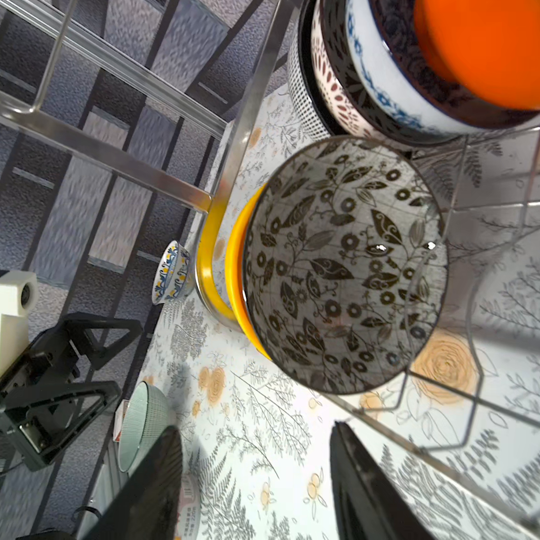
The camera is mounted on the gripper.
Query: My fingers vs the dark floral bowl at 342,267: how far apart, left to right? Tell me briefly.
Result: For the dark floral bowl at 342,267: 5.6 centimetres right.
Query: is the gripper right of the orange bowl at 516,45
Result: Nope
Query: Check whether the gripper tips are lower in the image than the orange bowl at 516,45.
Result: Yep.
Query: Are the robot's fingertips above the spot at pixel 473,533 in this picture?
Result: Yep.
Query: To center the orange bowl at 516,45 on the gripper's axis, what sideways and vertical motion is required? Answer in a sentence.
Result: To center the orange bowl at 516,45 on the tool axis, the gripper moves 8.8 centimetres right and 10.2 centimetres up.
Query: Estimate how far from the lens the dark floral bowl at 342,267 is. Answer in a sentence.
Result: That's 19.9 centimetres.
